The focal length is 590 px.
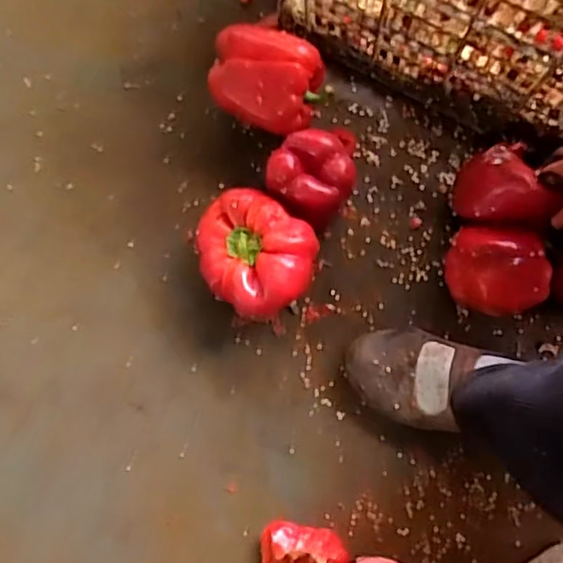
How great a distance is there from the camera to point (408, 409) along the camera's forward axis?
59.3cm

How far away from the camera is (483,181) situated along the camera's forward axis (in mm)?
587

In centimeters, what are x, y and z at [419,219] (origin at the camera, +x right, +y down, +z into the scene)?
(15.8, -7.1, 65.6)

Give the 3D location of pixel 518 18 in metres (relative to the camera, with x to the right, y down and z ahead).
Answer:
(0.199, -0.221, 0.472)

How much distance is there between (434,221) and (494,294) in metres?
0.122

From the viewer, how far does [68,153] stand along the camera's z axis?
69.8cm

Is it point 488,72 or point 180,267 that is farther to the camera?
point 180,267

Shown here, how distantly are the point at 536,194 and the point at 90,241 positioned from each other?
478 millimetres

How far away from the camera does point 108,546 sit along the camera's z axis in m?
0.633

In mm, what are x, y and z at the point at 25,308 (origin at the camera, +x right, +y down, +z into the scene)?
(-279, 29, 668)

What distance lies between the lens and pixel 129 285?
0.662 m

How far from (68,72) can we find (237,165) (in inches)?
9.31

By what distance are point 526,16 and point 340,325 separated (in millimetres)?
349

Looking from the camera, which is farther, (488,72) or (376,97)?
(376,97)

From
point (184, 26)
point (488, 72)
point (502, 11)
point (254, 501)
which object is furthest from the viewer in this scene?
point (184, 26)

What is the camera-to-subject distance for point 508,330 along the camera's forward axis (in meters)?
0.637

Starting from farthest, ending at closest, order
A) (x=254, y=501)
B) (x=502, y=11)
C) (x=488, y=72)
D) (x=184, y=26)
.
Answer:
(x=184, y=26) > (x=254, y=501) > (x=488, y=72) > (x=502, y=11)

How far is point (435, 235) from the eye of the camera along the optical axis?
25.81 inches

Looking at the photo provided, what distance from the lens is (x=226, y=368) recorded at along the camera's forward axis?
64.3 centimetres

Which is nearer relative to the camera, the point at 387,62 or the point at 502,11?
the point at 502,11

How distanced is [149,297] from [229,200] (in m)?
0.145

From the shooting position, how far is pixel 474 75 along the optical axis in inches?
22.82

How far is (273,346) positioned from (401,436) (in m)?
0.167
